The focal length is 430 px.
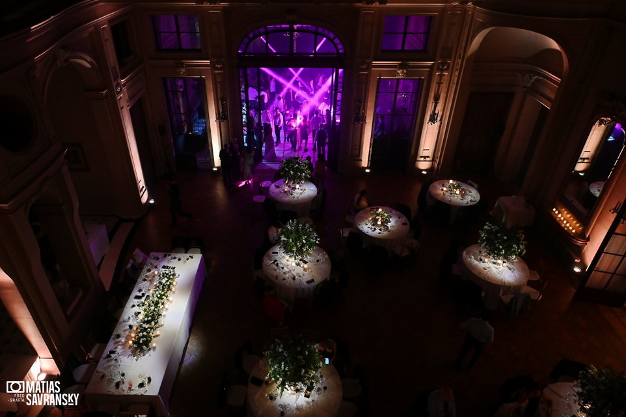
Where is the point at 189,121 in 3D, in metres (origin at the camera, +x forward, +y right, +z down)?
(13.82, -3.96, -2.77)

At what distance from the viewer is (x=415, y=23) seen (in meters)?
11.9

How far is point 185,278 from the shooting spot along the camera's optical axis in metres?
8.34

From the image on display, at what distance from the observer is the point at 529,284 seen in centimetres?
984

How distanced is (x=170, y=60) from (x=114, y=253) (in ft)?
18.1

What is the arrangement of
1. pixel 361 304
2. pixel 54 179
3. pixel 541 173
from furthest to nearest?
pixel 541 173
pixel 361 304
pixel 54 179

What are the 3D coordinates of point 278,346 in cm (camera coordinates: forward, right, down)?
(628, -50, 201)

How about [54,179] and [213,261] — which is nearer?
[54,179]

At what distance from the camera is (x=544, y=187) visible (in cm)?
1132

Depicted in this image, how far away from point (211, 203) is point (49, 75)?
18.8 ft

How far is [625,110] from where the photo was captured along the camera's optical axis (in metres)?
8.65

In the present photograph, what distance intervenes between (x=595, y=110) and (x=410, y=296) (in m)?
5.87

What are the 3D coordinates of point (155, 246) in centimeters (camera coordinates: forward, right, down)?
(1062, -387, 93)

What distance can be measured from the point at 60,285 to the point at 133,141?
176 inches

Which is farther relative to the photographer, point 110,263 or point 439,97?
point 439,97

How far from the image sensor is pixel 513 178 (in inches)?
551

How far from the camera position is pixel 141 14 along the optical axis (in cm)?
1132

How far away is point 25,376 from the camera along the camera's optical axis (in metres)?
6.95

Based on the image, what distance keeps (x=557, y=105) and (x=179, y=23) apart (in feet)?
33.1

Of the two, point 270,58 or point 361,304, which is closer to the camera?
point 361,304

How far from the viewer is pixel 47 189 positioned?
6770 millimetres

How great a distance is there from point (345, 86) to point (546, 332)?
27.3 ft

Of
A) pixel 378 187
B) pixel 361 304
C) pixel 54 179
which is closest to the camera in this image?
pixel 54 179
